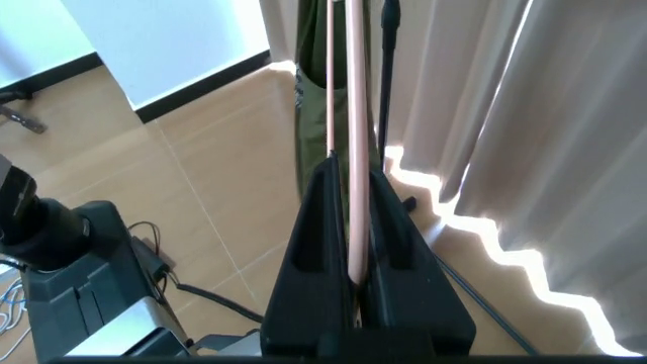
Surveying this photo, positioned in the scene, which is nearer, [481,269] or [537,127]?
[537,127]

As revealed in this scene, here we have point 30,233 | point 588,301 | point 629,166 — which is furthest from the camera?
point 588,301

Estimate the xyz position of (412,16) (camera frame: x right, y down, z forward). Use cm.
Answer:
(23.9, -44.3, 86.2)

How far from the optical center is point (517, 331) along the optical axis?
924 mm

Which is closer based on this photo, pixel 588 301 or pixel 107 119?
pixel 588 301

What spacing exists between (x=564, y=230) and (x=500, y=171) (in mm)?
235

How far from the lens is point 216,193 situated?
1379 mm

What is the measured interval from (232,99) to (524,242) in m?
1.443

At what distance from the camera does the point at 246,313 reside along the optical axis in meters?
1.061

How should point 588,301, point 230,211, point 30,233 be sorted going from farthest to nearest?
point 230,211
point 588,301
point 30,233

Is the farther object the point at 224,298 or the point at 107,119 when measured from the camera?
the point at 107,119

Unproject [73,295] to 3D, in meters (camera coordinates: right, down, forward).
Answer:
(-0.328, 0.147, 0.425)

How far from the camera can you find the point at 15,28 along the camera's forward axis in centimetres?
190.1

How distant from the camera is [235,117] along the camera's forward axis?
162.5 cm

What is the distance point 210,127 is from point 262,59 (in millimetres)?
537

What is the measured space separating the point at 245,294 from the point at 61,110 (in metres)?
1.719

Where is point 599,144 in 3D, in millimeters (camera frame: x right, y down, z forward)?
(566, -81, 661)

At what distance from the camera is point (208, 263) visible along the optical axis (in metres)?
1.203

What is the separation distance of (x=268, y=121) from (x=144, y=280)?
3.980ft

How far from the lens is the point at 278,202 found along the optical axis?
130.3cm

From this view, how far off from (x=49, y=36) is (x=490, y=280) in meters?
2.735

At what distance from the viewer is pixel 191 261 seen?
3.996ft

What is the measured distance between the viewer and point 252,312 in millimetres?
1062
